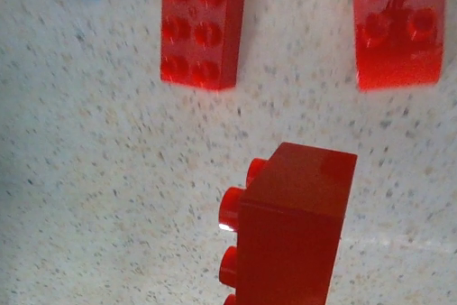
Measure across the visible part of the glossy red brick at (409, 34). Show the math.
Physical size ≈ 3.1 cm
Edges: (355, 34), (443, 34)
Size in pixels = 443 - 355 = 88 px
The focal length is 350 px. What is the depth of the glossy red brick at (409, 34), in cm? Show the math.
Depth = focal length × physical size / size in pixels = 350 × 3.1 / 88 = 12.3 cm
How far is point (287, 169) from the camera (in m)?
0.078
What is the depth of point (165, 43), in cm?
15.7
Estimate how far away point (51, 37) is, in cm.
19.9
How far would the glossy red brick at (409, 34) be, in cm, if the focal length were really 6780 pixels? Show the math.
Depth = focal length × physical size / size in pixels = 6780 × 3.1 / 88 = 238.8 cm
